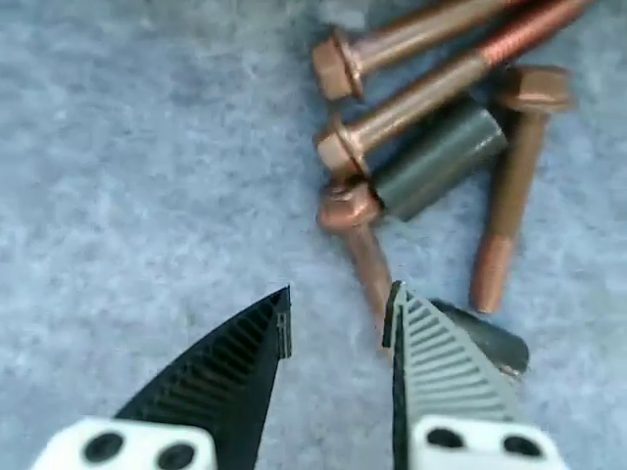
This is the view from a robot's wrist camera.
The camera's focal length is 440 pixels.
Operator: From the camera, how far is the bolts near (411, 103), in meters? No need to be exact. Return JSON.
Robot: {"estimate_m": 0.11}
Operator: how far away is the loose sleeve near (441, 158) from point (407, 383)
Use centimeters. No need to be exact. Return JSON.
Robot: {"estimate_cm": 6}
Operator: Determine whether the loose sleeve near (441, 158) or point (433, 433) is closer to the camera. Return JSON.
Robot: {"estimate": "point (433, 433)"}
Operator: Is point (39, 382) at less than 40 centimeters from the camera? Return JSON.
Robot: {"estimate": true}
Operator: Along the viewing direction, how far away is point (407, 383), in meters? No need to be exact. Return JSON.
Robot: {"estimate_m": 0.09}
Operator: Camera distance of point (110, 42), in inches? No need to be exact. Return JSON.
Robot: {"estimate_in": 5}
